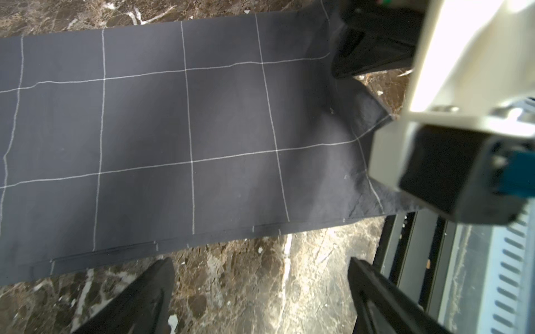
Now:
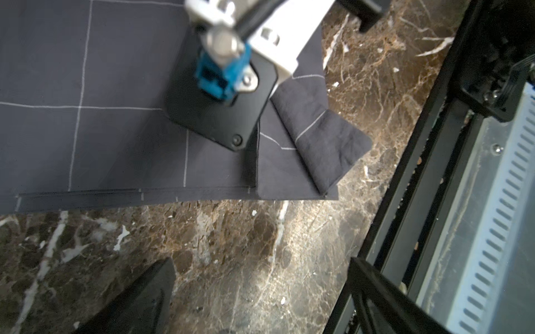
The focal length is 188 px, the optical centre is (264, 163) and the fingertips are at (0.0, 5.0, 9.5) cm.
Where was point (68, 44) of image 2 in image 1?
[87, 120]
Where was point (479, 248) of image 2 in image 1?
[496, 260]
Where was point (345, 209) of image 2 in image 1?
[348, 236]
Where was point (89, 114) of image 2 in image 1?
[108, 178]
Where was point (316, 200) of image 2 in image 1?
[318, 230]
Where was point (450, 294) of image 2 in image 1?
[472, 314]
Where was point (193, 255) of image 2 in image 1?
[207, 299]
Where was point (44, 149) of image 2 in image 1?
[71, 215]
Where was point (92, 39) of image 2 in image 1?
[107, 113]
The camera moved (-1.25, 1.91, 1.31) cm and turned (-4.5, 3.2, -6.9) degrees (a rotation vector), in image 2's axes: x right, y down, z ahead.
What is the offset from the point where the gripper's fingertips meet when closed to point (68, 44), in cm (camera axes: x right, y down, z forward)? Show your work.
Match in image 1: (87, 120)
Lens distortion: small, but non-square pixels can throw off triangulation
Depth: about 15.5 cm
Right of the camera: about -16.3 cm
Down from the camera: about -9.3 cm
Offset = (right, down, depth) - fingertips = (-16.3, -9.3, 15.5) - (0.0, 5.0, 9.5) = (-16.3, -14.3, 6.0) cm
If I closed now, would that point be between the fingertips? no
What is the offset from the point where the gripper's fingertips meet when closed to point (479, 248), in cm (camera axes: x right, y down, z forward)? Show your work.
Match in image 1: (496, 260)
Lens distortion: small
Without the rotation = (496, 260) rotated by (4.5, -3.2, 6.9) degrees = (452, 260)
Disparity in x = 452 - 479 = -27 px
Pixels from centre = 452 - 264 = 188 px
Depth = (focal length * move right - pixels from centre * move ahead) / disparity = (188 * (-1.25) - 188 * 1.31) / (-27) = (-235 - 246.28) / (-27) = -481.28 / (-27) = 17.8 cm
Right of the camera: about 20.5 cm
Down from the camera: about 7.6 cm
Offset = (right, down, depth) - fingertips = (20.5, 7.6, 17.8) - (0.0, 5.0, 9.5) = (20.5, 2.6, 8.3) cm
If I closed now, would that point be between the fingertips? no
